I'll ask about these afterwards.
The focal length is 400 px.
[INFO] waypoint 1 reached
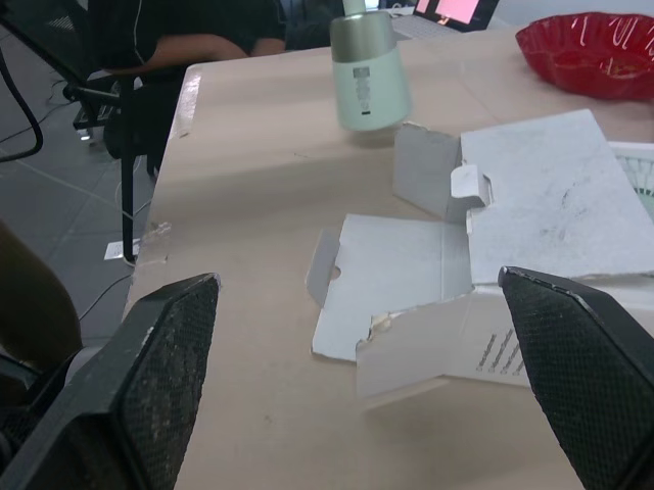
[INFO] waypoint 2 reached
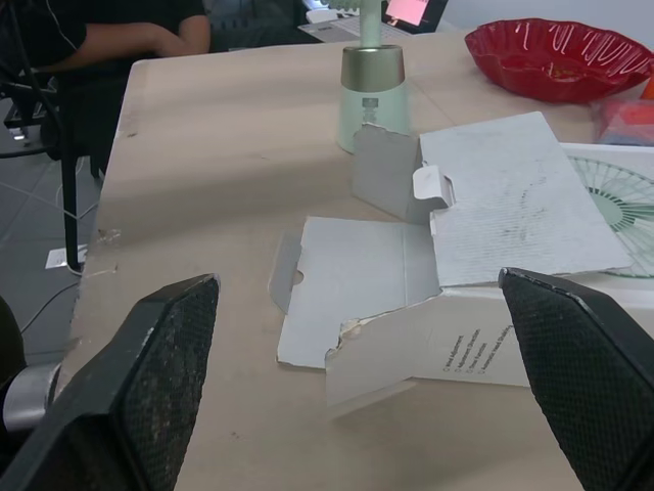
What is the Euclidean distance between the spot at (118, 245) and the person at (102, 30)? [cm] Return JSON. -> {"value_cm": 75.8}
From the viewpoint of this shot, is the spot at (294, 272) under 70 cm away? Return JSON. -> {"value": true}
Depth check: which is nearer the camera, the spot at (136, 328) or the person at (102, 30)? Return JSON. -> {"value": "spot at (136, 328)"}
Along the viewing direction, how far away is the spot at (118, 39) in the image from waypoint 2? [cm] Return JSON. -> {"value_cm": 86.0}
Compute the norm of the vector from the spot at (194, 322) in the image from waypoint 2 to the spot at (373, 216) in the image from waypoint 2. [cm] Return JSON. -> {"value_cm": 28.4}
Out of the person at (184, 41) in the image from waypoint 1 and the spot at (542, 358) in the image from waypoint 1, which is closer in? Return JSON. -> {"value": "spot at (542, 358) in the image from waypoint 1"}
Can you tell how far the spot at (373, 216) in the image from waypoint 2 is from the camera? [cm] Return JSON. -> {"value_cm": 35.8}
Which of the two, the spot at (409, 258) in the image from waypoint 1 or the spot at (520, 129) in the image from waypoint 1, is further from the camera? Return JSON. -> {"value": "spot at (409, 258) in the image from waypoint 1"}
